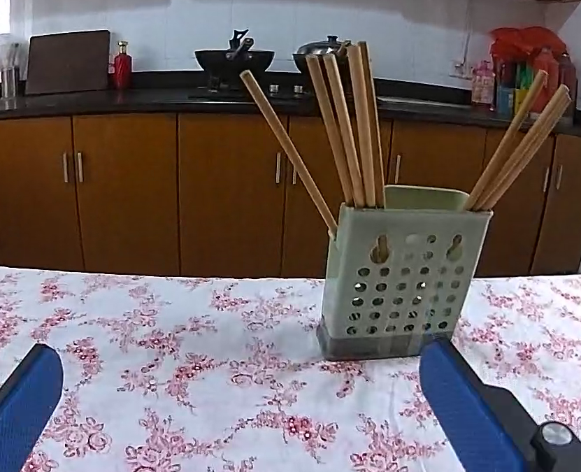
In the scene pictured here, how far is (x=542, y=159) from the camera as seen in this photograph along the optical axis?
1.618 meters

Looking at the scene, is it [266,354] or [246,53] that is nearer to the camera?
[266,354]

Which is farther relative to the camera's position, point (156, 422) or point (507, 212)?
point (507, 212)

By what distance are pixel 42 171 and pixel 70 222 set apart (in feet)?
0.716

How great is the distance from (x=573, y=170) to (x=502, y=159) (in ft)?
5.850

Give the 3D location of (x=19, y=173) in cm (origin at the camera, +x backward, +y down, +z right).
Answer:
(-135.9, -22.7, -99.5)

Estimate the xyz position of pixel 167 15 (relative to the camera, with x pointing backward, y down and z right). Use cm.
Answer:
(-174.4, -102.0, -54.7)

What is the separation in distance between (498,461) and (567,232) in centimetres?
214.0

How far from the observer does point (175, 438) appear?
0.884 ft

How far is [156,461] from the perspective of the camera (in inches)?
9.74

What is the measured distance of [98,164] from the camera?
1397mm

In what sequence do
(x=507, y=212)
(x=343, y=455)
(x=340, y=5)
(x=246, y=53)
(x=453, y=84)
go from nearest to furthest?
(x=343, y=455) → (x=246, y=53) → (x=507, y=212) → (x=340, y=5) → (x=453, y=84)

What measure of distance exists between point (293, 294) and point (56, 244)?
4.417 ft

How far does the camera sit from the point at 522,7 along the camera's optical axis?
6.304 ft

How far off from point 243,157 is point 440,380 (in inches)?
55.34

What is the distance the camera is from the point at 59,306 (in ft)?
1.315

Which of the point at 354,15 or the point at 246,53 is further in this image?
the point at 354,15

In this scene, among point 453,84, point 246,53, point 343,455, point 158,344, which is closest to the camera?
point 343,455

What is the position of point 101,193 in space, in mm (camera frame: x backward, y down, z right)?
(-1435, -151, -672)

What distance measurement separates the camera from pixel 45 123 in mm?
1313

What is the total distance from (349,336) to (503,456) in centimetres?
29.9

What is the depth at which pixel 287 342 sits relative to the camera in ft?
1.294

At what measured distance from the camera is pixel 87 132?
1.351 metres
